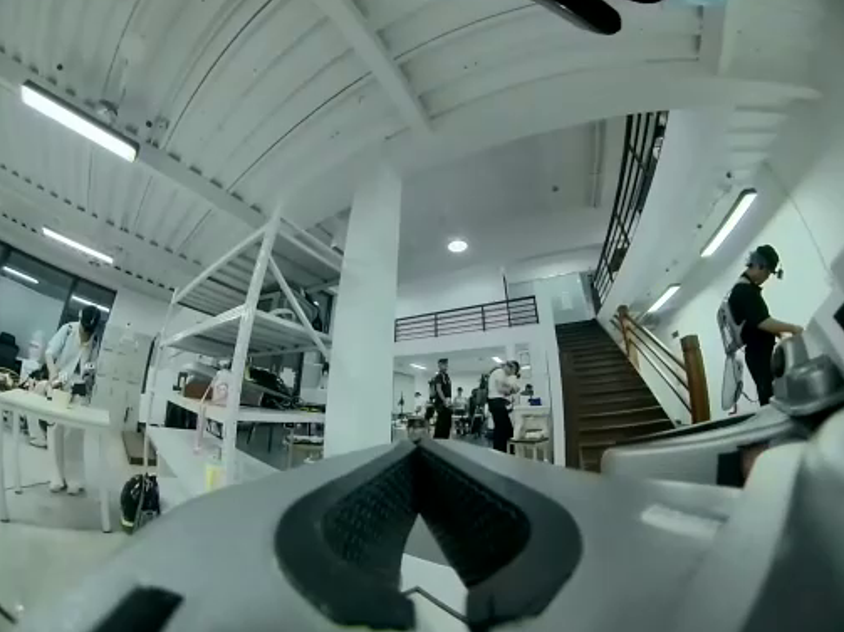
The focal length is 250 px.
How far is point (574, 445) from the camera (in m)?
1.972
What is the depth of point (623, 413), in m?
2.303
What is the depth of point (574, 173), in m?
4.512
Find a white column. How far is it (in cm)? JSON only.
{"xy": [361, 357], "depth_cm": 111.0}
